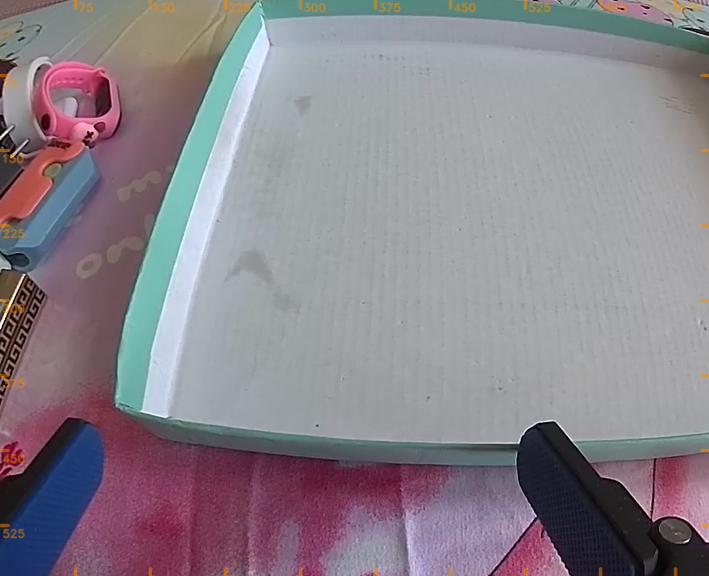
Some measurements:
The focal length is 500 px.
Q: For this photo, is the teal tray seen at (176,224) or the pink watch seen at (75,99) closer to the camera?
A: the teal tray
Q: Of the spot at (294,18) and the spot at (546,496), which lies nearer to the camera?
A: the spot at (546,496)
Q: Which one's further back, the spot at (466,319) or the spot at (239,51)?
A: the spot at (239,51)
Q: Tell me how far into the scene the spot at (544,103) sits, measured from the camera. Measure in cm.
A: 22.5 centimetres
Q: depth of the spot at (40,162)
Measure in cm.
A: 20.4 centimetres
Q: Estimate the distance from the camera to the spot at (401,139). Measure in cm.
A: 21.4 centimetres
